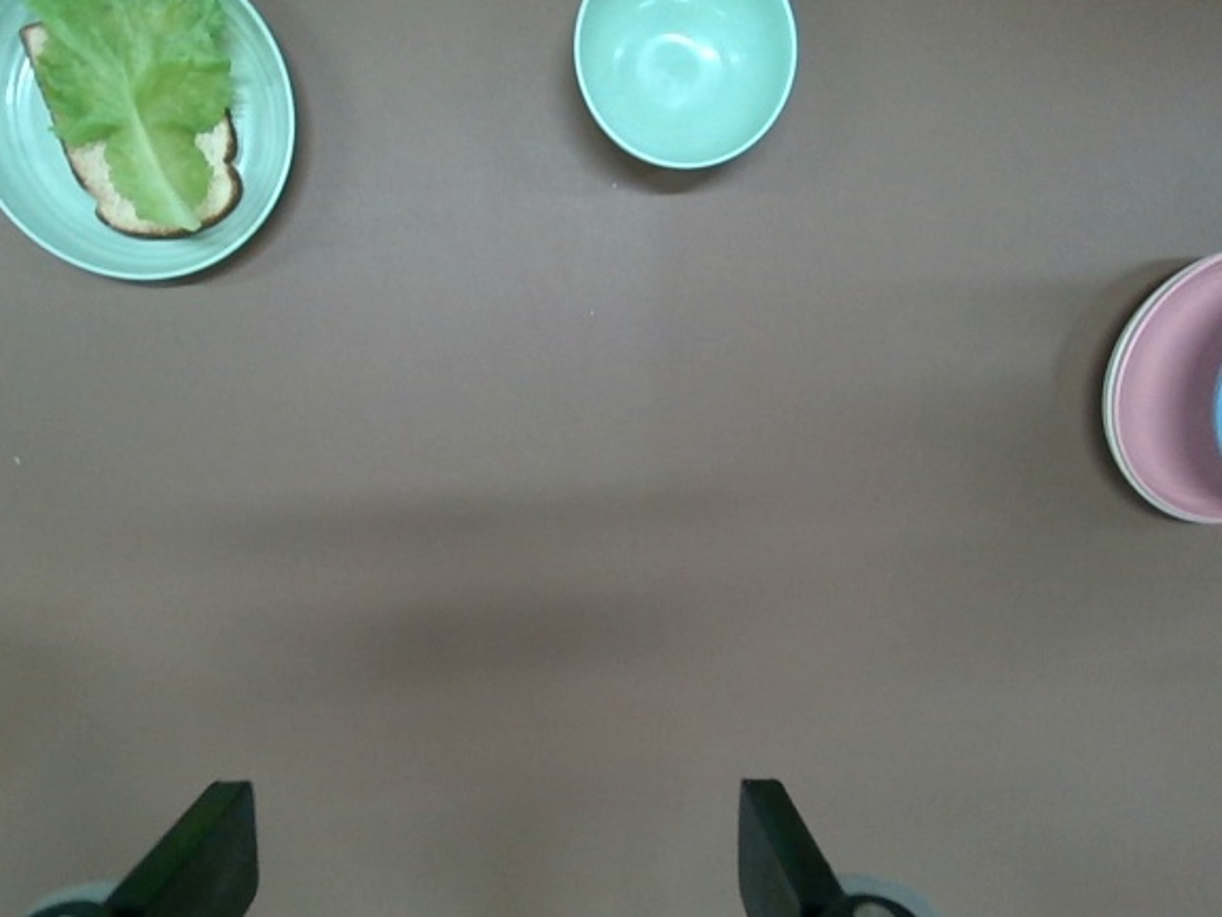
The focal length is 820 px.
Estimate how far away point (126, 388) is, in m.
0.55
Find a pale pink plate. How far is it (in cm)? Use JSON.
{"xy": [1182, 390], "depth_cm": 58.8}
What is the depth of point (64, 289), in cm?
53.9
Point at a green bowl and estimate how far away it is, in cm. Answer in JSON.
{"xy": [685, 60], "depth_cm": 52.1}
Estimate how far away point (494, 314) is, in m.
0.56
